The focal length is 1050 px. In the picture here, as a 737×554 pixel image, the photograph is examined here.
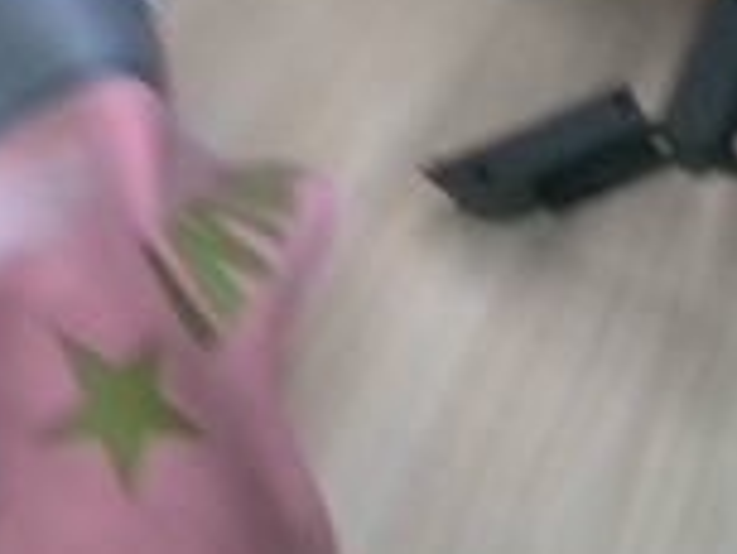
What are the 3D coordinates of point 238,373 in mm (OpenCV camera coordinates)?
(-13, 9, 105)

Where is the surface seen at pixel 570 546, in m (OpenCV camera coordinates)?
(0.035, 0.047, 0.187)

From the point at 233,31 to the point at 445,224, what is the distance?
0.058m

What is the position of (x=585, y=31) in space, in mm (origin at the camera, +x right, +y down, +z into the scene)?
(50, -57, 240)

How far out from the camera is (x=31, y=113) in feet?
0.334

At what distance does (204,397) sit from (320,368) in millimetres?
78

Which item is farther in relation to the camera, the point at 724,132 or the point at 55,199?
the point at 724,132

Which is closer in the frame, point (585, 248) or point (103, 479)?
point (103, 479)

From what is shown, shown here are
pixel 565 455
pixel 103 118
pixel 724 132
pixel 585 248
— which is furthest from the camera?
pixel 585 248

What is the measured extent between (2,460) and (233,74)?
115 mm

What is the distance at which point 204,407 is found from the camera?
10.7 cm

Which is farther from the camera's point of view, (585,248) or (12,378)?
(585,248)

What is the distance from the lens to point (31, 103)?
0.102 metres

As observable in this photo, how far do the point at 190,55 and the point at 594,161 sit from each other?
0.264ft

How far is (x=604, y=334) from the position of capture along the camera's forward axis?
207mm

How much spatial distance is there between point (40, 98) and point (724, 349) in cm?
15.8

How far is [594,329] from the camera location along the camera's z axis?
207mm

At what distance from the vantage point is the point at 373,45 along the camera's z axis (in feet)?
0.715

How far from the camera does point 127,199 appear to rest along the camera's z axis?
102 millimetres

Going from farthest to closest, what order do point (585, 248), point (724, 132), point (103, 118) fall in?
point (585, 248)
point (724, 132)
point (103, 118)

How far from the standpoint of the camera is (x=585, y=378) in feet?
0.663

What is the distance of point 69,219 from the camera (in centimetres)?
10.3

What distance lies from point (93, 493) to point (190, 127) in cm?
10.2
